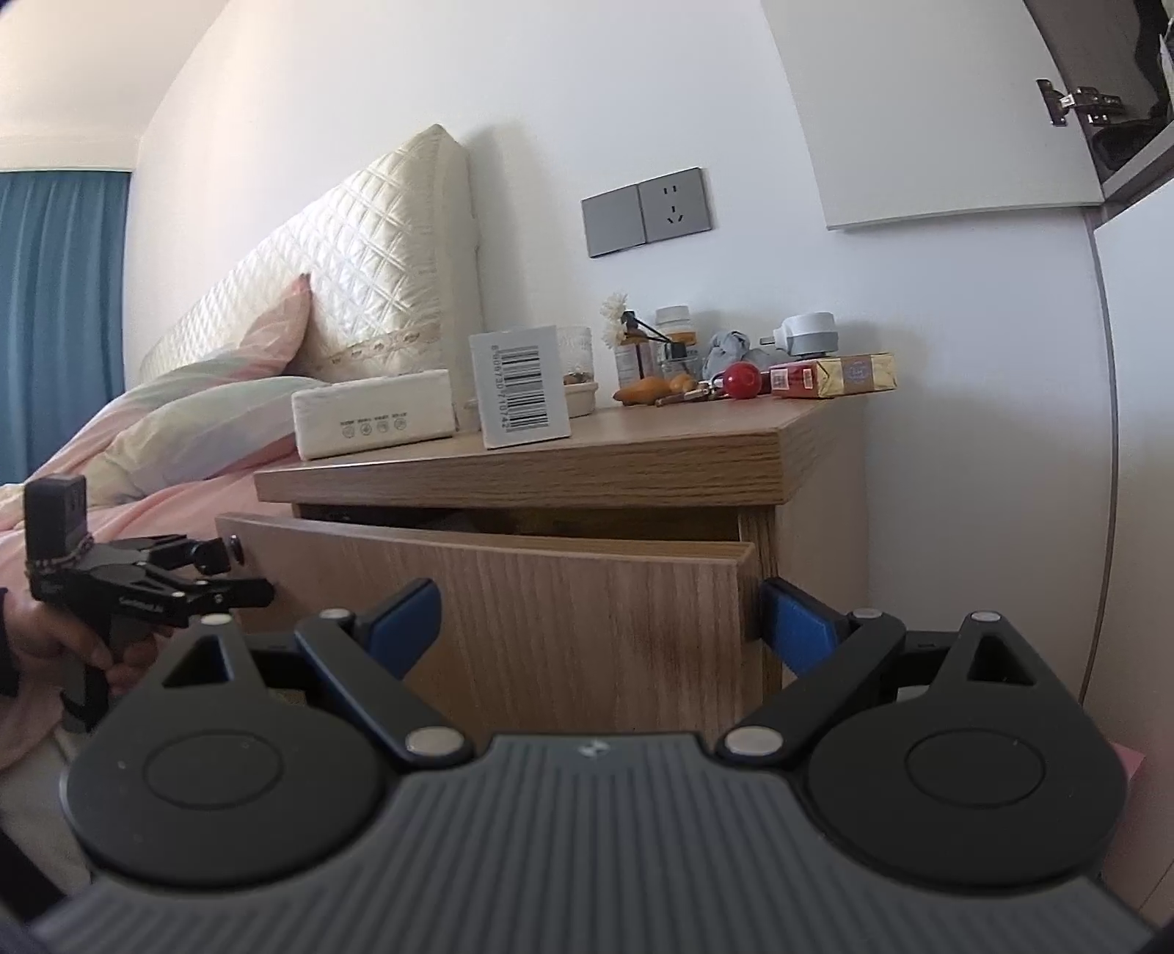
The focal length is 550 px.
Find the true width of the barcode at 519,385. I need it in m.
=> 0.020 m
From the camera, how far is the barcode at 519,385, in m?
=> 0.239 m
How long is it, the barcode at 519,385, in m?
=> 0.037 m
